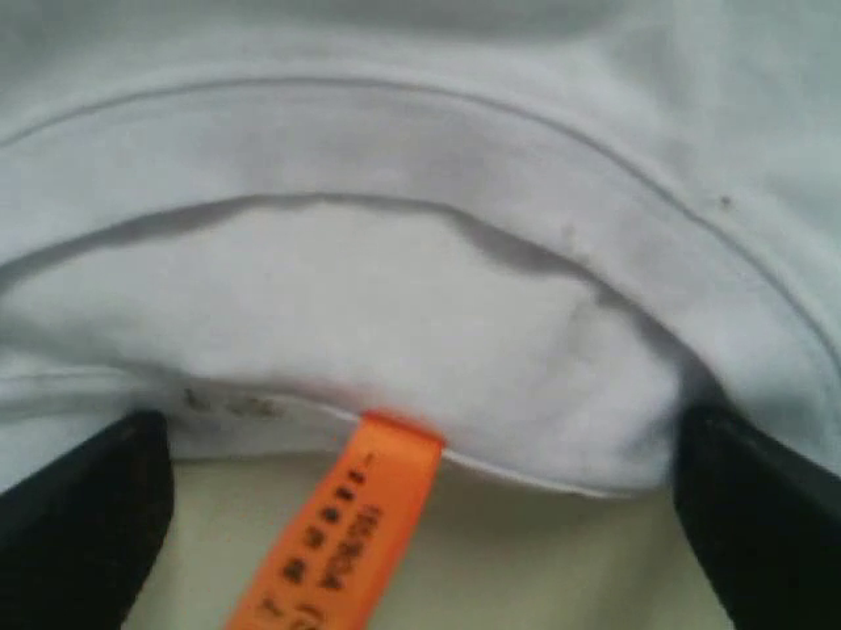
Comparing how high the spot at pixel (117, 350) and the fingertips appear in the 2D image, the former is higher.
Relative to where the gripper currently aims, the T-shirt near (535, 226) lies 18 millimeters to the right and 44 millimeters up.
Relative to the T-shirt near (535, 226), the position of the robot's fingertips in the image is lower.
